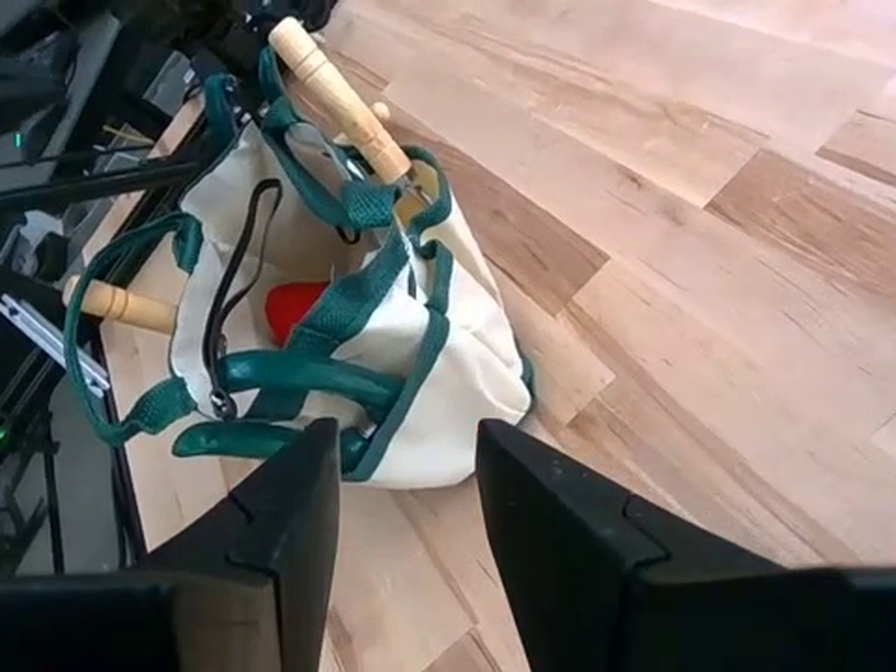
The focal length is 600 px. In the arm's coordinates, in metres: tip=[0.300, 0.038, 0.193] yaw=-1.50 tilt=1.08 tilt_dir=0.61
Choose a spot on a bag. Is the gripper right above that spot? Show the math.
Bag: at (396, 363)
Spot straight below the gripper: (739, 560)
Gap right in the image ≈ -0.072 m
Gap up in the image ≈ 0.068 m
Image right, in the arm's axes = (cos(yaw), sin(yaw)) = (cos(-1.50), sin(-1.50)) = (0.071, -0.997)
Image up, in the arm's axes = (-sin(yaw), cos(yaw)) = (0.997, 0.071)
Move = gap right * image right + gap up * image up = -0.072 * (0.071, -0.997) + 0.068 * (0.997, 0.071) = (0.063, 0.077) m
Target = tip + move = (0.300, 0.038) + (0.063, 0.077) = (0.363, 0.115) m
Distance to move = sqrt(0.063^2 + 0.077^2) = 0.099 m
Lined up (within 0.02 m)? 0.099 >= 0.02, so no
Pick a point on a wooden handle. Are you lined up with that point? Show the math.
Wooden handle: at (294, 43)
Spot straight below the gripper: (739, 560)
Gap right in the image ≈ -0.085 m
Gap up in the image ≈ 0.223 m
Image right, in the arm's axes = (cos(yaw), sin(yaw)) = (cos(-1.50), sin(-1.50)) = (0.071, -0.997)
Image up, in the arm's axes = (-sin(yaw), cos(yaw)) = (0.997, 0.071)
Move = gap right * image right + gap up * image up = -0.085 * (0.071, -0.997) + 0.223 * (0.997, 0.071) = (0.216, 0.101) m
Target = tip + move = (0.300, 0.038) + (0.216, 0.101) = (0.516, 0.139) m
Distance to move = sqrt(0.216^2 + 0.101^2) = 0.238 m
Lined up (within 0.02 m)? 0.238 >= 0.02, so no
